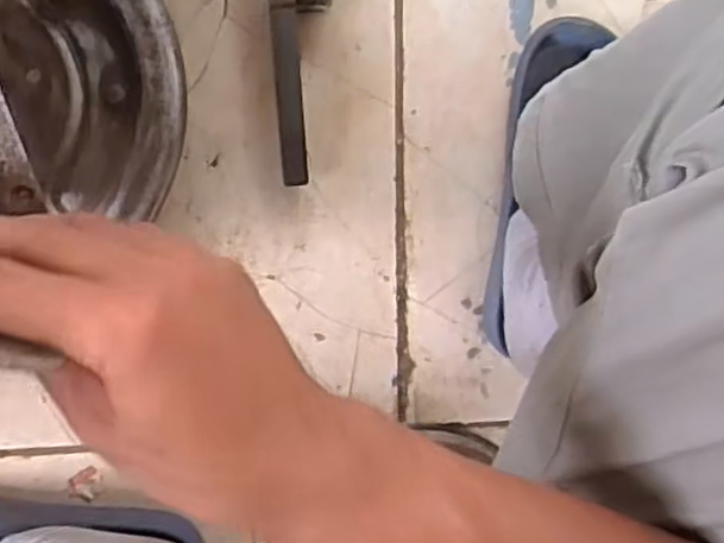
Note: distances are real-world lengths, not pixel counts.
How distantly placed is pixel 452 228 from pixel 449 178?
0.126 ft

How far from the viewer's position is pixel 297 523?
26.1 centimetres

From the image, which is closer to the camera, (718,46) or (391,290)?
(718,46)

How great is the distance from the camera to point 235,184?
60.2 cm

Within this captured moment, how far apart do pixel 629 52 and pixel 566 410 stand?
0.526ft

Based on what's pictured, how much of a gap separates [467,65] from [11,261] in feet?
1.441

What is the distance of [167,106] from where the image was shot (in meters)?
0.547

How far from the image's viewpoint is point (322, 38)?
1.935ft

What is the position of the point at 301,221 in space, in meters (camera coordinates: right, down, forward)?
(-0.045, -0.038, 0.613)

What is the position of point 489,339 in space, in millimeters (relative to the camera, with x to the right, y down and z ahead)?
(96, 51, 629)

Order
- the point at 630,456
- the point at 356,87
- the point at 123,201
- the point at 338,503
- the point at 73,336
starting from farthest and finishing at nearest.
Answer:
the point at 356,87
the point at 123,201
the point at 630,456
the point at 338,503
the point at 73,336

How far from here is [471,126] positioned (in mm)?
619

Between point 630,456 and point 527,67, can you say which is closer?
point 630,456

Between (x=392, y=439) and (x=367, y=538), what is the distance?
34mm

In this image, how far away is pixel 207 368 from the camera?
243 mm

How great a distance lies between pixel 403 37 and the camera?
1.983ft

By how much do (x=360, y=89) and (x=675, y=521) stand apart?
0.385 m

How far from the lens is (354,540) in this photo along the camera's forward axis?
264 millimetres

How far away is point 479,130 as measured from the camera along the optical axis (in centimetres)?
61.9

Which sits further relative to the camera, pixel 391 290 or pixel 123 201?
pixel 391 290

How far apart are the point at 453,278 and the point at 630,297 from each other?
1.117ft

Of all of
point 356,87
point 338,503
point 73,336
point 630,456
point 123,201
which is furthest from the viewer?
point 356,87

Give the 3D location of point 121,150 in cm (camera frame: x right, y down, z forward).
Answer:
(-16.3, -8.2, 55.5)
